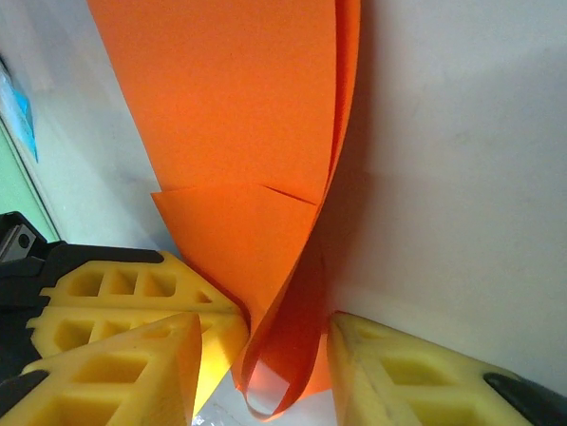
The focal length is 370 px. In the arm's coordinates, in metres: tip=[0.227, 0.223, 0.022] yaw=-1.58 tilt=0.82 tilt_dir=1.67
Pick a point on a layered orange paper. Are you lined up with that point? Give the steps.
Layered orange paper: at (235, 60)
Where the gripper would land if lowered vertically: (298, 306)
Gap right in the picture ~ -0.024 m
Gap up in the picture ~ 0.061 m
Picture right, in the arm's axes = (cos(yaw), sin(yaw)) = (cos(-1.58), sin(-1.58)) = (-0.009, -1.000)
Picture up, in the arm's axes = (-sin(yaw), cos(yaw)) = (1.000, -0.009)
Move = gap right * picture right + gap up * picture up = -0.024 * (-0.009, -1.000) + 0.061 * (1.000, -0.009) = (0.061, 0.023) m
Goal = tip + move = (0.227, 0.223) + (0.061, 0.023) = (0.288, 0.246) m
Length of the move = sqrt(0.061**2 + 0.023**2) = 0.065 m
Lined up (within 0.02 m)? 0.065 >= 0.02, so no
